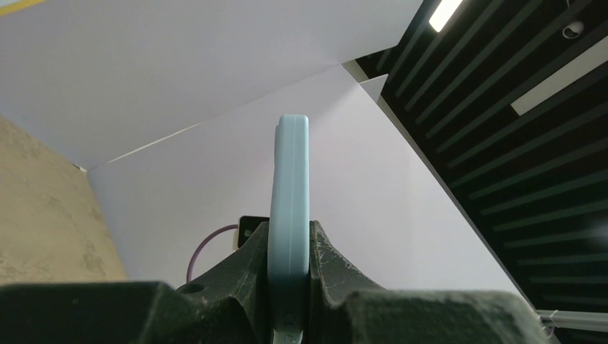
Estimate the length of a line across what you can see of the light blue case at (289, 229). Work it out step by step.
Real span ≈ 1.2 cm
Opposite edges: (269, 229), (308, 229)
Apparent span = 308 - 269 = 39 px
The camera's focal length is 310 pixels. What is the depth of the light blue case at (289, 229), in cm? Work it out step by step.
Distance = focal length · real span / apparent span = 310 · 1.2 / 39 = 9.5 cm
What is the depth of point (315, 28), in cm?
87.8
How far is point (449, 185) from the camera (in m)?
2.751
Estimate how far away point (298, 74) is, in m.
1.037
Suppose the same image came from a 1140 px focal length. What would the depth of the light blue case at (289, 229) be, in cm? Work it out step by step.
Distance = focal length · real span / apparent span = 1140 · 1.2 / 39 = 35.1 cm
